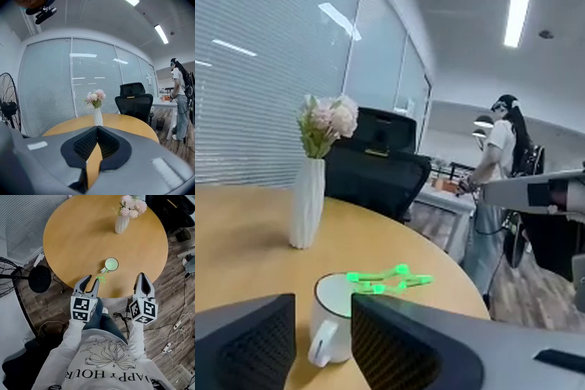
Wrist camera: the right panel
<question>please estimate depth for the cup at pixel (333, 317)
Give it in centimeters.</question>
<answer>19.4cm</answer>
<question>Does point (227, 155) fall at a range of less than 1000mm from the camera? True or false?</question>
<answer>true</answer>
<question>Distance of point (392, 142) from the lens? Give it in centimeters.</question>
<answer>91.3cm</answer>
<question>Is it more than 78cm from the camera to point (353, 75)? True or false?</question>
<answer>true</answer>
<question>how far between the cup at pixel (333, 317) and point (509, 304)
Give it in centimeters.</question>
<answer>223.8cm</answer>
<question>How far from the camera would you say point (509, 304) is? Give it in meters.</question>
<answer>1.873m</answer>
